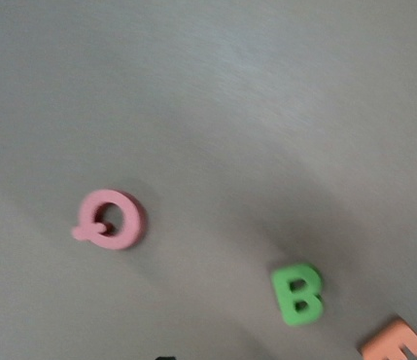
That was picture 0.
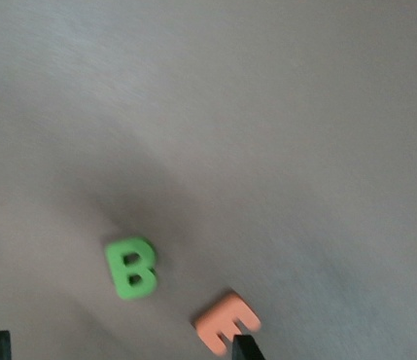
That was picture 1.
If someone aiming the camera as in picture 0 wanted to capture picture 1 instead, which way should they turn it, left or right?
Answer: Right
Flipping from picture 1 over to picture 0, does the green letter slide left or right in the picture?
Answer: Right
